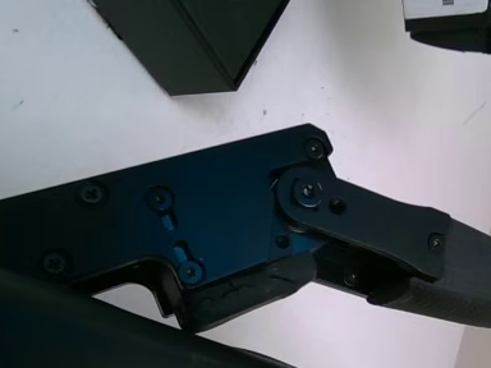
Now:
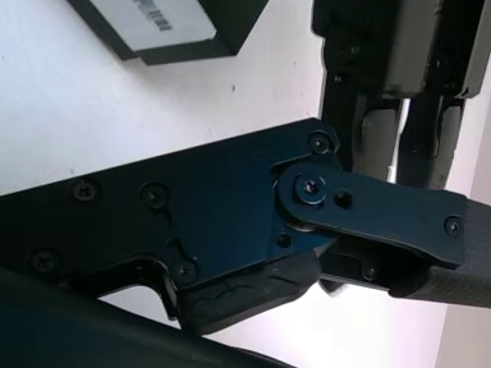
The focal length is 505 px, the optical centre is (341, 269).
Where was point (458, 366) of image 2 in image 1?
out of view
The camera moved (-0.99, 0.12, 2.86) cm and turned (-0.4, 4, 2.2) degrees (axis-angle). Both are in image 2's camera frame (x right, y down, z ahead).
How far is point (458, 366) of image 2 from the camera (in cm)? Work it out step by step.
Same point in image 1: out of view, so can't triangulate
Depth by eye ~ 75.9 cm
